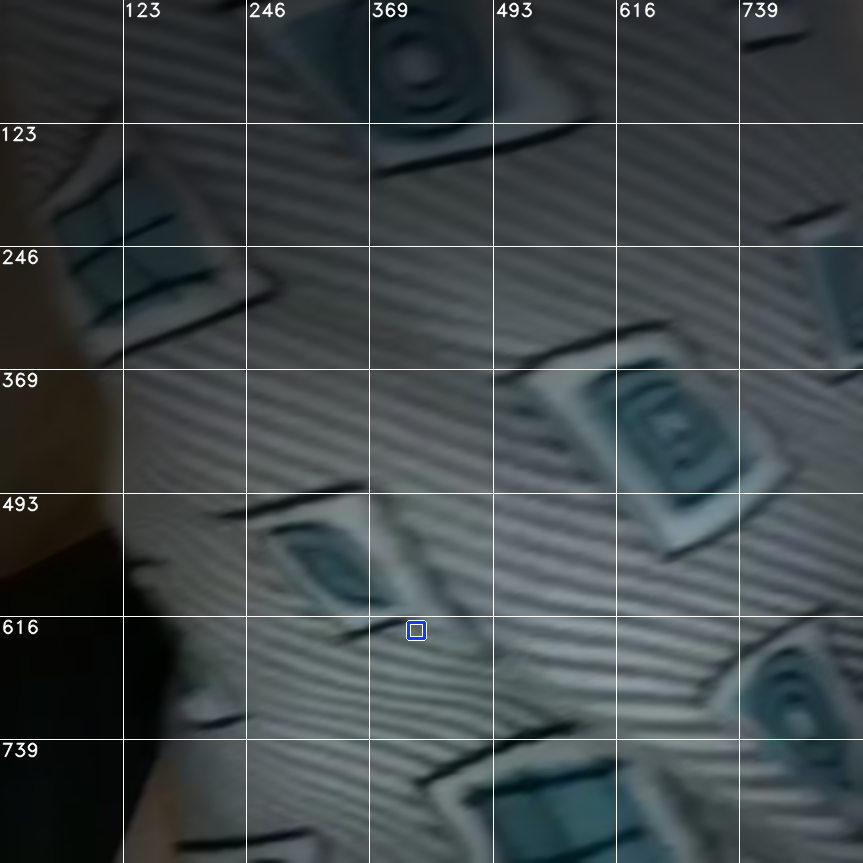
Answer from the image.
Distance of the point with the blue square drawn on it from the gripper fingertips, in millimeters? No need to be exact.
It measures 46 mm.

